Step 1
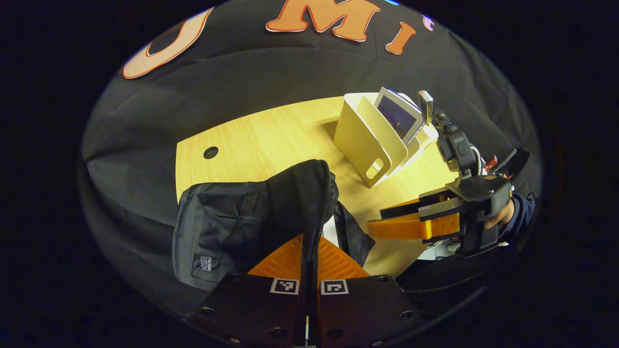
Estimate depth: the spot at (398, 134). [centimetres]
38.0 cm

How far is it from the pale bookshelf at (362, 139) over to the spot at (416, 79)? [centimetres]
82.5 cm

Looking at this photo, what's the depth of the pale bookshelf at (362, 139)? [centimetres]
38.0 cm

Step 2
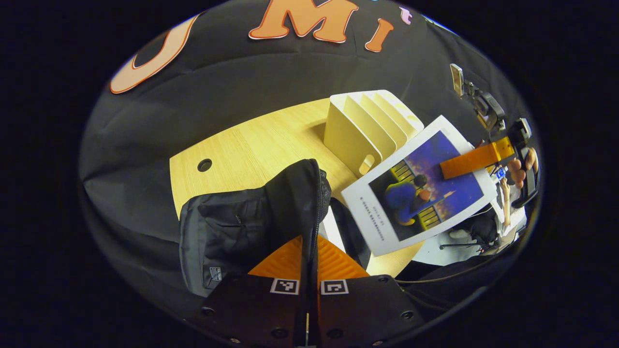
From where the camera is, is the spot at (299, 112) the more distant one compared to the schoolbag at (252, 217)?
yes

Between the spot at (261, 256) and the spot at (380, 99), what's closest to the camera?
the spot at (261, 256)

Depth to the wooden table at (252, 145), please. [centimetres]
51.6 cm

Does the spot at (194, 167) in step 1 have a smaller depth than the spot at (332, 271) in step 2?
no

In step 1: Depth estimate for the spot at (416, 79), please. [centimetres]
59.3 cm

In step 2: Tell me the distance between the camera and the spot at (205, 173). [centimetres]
43.5 cm

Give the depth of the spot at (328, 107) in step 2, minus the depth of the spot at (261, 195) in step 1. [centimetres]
36.6 cm

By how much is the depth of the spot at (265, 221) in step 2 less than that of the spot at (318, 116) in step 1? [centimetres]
29.3 cm

